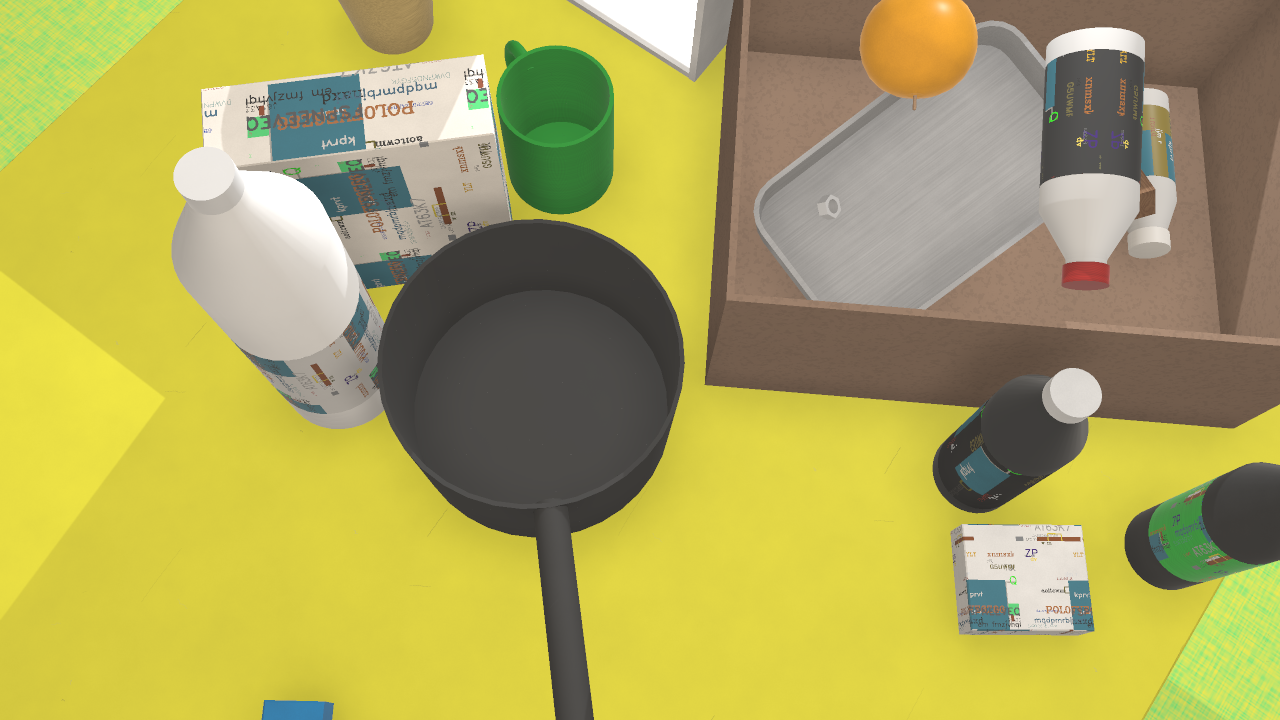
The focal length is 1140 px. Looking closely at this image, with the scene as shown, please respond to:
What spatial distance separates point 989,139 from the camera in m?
0.860

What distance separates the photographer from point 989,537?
79.8cm

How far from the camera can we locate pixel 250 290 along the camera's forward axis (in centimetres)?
61.4

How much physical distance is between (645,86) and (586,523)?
372mm

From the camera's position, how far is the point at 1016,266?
89.7 cm

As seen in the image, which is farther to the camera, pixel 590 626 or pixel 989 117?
pixel 989 117

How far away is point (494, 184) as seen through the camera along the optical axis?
2.483 ft

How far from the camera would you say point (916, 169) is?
2.843ft

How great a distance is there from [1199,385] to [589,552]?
436 mm

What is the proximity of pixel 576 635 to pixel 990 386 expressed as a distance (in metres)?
0.350

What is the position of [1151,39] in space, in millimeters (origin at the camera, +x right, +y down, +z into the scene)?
(403, -252, 899)

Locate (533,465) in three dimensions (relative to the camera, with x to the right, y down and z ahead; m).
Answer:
(-0.078, 0.077, 0.834)

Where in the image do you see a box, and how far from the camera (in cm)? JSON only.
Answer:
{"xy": [1021, 580], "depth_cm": 78.9}

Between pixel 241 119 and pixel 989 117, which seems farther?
pixel 989 117

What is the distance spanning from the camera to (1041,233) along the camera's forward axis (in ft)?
2.977

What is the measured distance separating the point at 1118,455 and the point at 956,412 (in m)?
0.123

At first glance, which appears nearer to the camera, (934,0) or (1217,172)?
(934,0)

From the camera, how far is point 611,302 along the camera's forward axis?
2.835 feet
